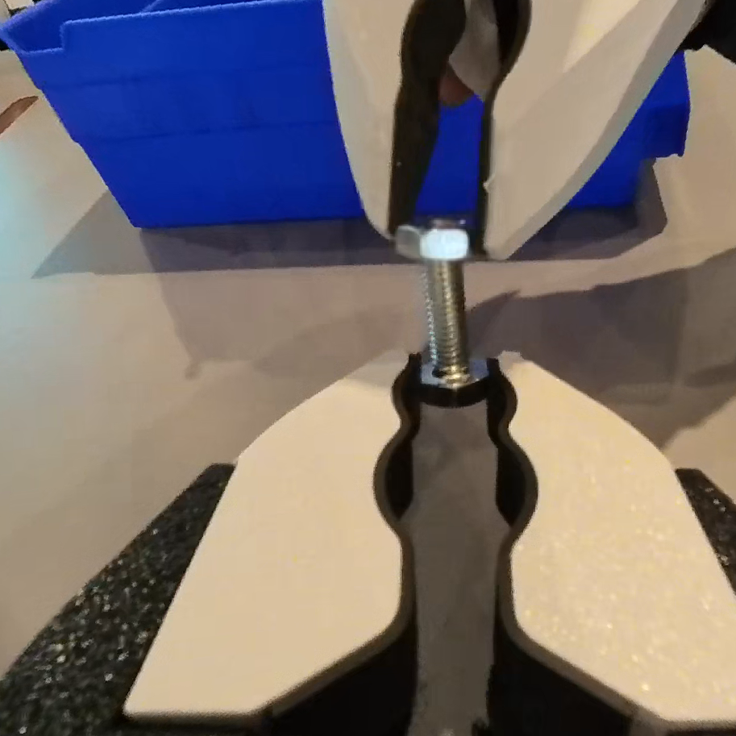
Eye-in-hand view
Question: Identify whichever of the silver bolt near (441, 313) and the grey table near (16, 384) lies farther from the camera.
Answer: grey table

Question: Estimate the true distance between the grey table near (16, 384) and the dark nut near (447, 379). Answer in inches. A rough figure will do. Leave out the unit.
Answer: 9

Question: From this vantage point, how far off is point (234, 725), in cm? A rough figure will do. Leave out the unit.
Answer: 6

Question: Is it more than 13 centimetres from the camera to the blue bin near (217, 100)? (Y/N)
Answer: Y

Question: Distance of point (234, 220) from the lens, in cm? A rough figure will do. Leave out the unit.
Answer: 37

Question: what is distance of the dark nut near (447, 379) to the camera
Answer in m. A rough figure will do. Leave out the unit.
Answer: 0.13

